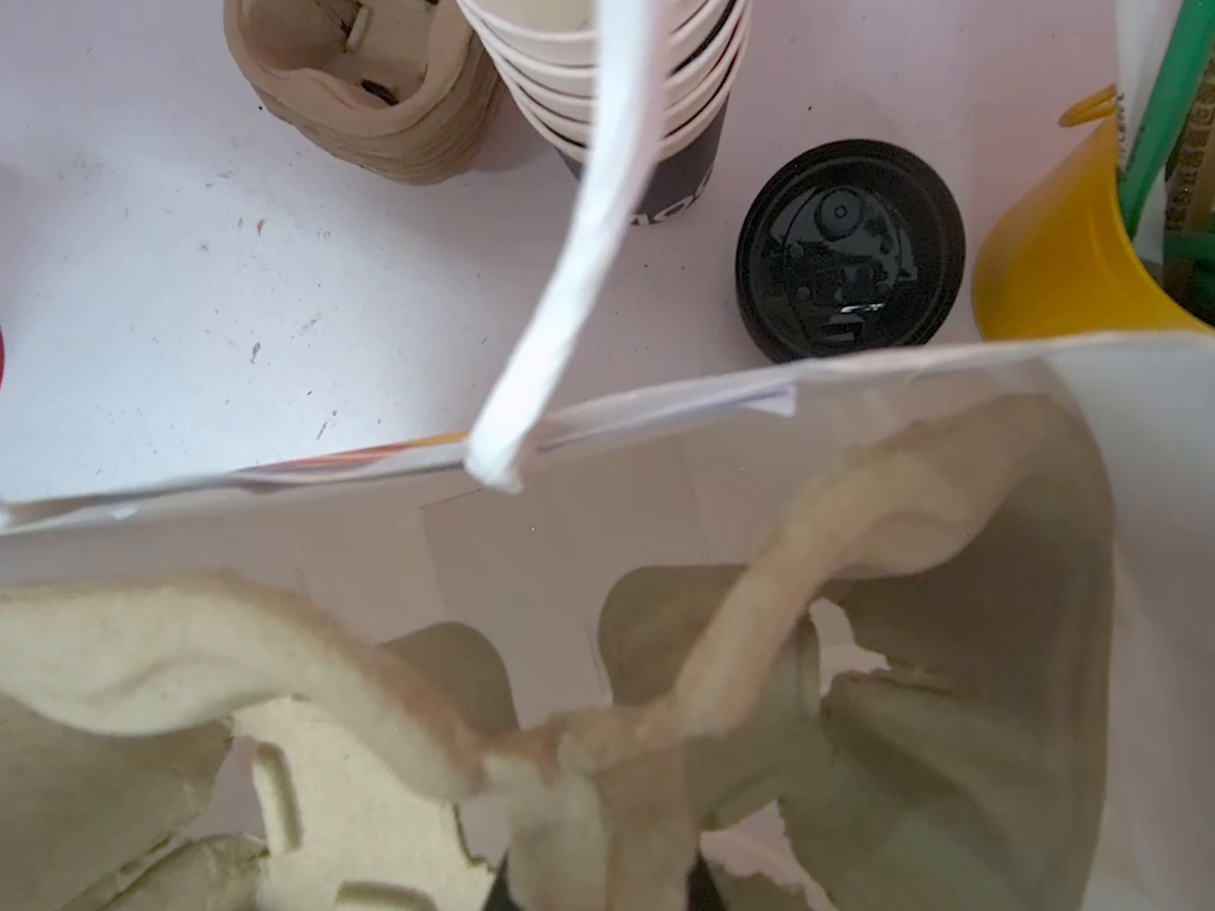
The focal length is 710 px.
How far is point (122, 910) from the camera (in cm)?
11.6
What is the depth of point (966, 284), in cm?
33.4
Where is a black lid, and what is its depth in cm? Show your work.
Pixel: (852, 244)
Edges: (737, 260), (963, 232)
Size in pixels = √((963 - 737)² + (260 - 232)²) = 228 px
Actual size ≈ 9.7 cm
Depth = focal length · actual size / size in pixels = 710 · 9.7 / 228 = 30.2 cm
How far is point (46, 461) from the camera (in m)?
0.408
